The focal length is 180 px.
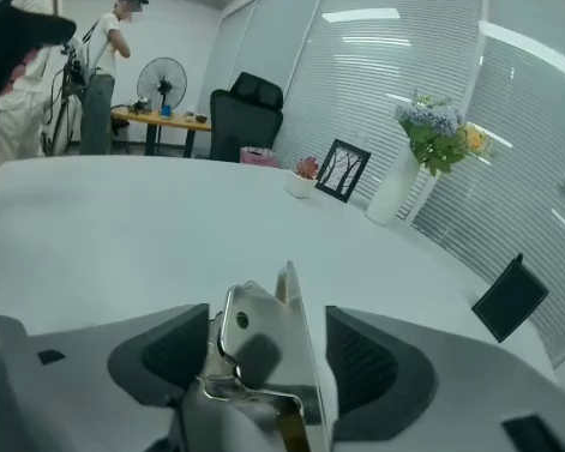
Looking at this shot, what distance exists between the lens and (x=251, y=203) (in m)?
0.285

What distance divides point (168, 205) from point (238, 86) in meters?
1.016

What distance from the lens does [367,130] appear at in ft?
2.631

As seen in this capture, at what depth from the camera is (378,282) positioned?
0.216 m

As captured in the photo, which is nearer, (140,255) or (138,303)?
(138,303)

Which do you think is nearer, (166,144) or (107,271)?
(107,271)

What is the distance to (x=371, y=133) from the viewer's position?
0.794m

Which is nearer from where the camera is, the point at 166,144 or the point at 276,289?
the point at 276,289

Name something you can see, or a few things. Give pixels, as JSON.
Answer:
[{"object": "metal clip", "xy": [262, 359]}]

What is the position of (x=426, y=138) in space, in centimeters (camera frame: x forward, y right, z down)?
(30.1, 29.9, -17.5)

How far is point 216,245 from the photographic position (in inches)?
6.92

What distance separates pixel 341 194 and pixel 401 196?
156 mm

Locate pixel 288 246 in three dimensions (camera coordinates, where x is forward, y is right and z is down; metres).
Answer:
(0.219, 0.007, 0.025)

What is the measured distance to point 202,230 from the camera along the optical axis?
18.6cm

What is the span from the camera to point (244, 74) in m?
0.834

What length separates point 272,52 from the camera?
116.4cm

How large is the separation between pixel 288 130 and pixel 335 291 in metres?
1.236

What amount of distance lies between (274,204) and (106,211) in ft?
0.803
